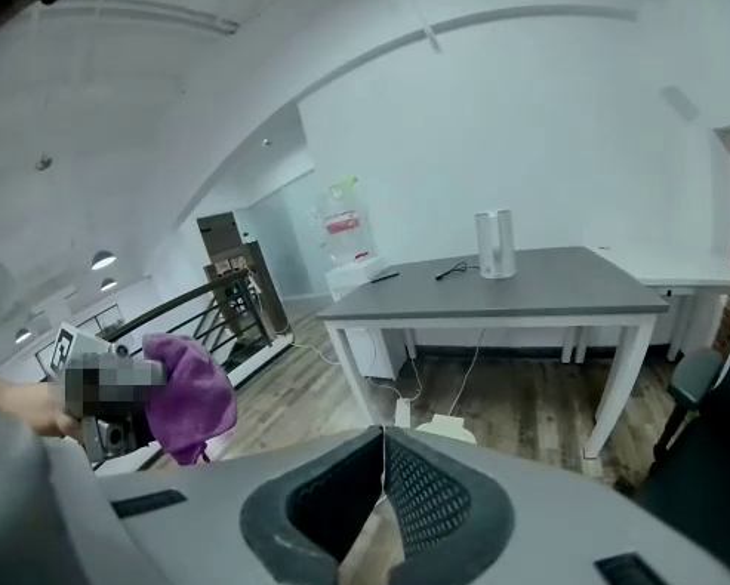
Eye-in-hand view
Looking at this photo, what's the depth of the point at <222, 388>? 212 mm
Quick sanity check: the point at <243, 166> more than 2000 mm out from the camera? yep
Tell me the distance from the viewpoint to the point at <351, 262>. 1389 mm
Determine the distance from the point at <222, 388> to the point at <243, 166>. 4863 mm
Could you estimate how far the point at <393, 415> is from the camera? 1192 mm
